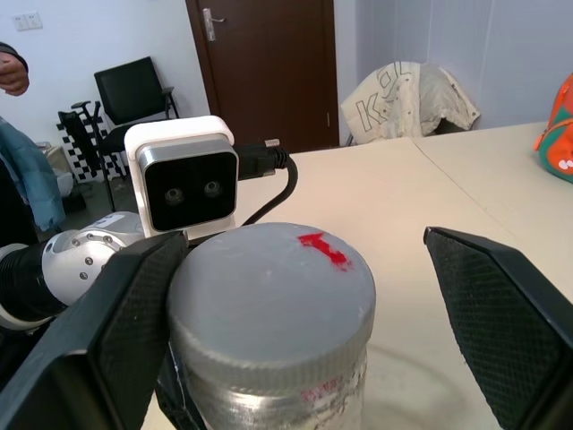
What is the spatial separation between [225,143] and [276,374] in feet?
0.356

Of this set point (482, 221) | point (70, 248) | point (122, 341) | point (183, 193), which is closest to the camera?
point (122, 341)

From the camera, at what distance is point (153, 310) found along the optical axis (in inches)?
2.89

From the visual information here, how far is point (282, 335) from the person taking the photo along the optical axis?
0.236 feet

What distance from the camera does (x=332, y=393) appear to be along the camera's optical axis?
0.075m

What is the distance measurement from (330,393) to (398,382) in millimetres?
226

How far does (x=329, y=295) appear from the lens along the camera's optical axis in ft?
0.262

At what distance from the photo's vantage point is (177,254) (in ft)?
0.291

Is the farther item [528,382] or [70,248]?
[70,248]

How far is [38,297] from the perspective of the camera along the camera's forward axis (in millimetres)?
241

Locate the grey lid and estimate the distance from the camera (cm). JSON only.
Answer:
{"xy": [270, 290], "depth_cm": 8.2}

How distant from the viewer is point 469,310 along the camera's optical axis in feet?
0.262

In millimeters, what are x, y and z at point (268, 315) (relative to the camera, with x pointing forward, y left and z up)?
(76, 3, -22)

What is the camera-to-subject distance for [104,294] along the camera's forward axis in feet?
0.204

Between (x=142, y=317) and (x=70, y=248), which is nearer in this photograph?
(x=142, y=317)

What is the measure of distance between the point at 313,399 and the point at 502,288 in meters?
0.044

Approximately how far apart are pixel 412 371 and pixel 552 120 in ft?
1.472

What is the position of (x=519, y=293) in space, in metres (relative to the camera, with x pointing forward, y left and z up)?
(0.064, -0.043, -0.015)
